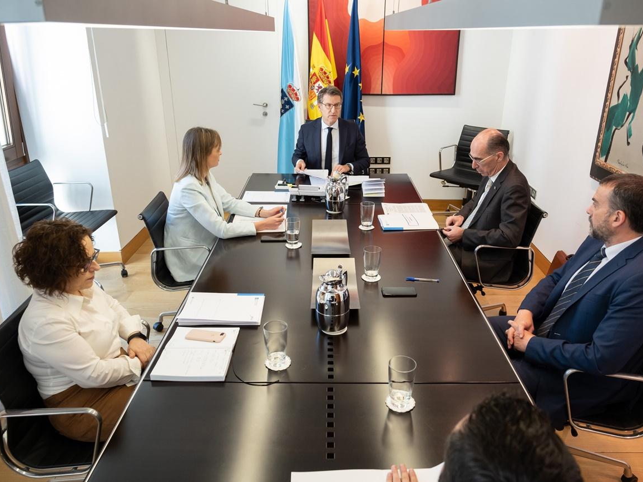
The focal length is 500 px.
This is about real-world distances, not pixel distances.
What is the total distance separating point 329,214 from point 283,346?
156 cm

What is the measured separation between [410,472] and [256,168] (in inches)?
187

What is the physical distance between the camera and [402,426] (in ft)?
4.53

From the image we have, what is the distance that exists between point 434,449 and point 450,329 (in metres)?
0.61

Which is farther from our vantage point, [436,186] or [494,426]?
[436,186]

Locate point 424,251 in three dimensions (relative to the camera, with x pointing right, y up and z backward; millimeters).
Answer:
(521, -51, -2541)

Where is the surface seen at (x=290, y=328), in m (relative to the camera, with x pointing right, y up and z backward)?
(-0.11, -0.32, -1.84)

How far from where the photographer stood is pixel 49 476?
161 centimetres

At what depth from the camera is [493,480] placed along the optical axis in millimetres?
720

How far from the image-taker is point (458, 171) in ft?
17.1

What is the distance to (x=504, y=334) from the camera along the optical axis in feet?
7.67

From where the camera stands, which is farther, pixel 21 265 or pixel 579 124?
pixel 579 124

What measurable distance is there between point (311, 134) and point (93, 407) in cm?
281

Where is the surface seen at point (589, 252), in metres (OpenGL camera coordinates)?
(1.18, -0.05, -2.20)

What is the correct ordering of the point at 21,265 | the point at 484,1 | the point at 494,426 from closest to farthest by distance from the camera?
the point at 494,426, the point at 484,1, the point at 21,265

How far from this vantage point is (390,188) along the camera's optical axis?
144 inches

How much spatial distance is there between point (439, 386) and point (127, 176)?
3.77 meters

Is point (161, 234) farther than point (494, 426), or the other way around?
point (161, 234)

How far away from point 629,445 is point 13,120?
14.9 ft

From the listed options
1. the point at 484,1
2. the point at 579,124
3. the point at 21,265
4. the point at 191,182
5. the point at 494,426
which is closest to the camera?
the point at 494,426

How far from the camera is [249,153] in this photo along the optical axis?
18.2 feet

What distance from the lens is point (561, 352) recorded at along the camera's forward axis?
1901 millimetres

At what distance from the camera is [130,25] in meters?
1.10
